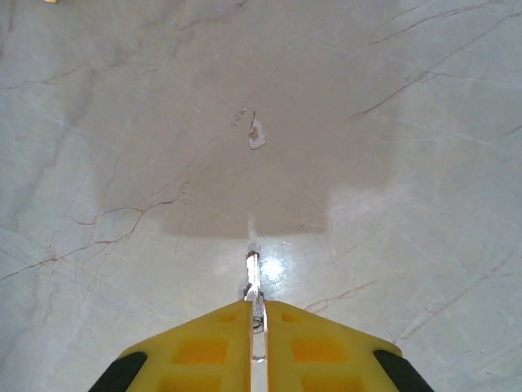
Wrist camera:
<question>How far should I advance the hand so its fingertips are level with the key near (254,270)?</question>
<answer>approx. 1.1 inches</answer>
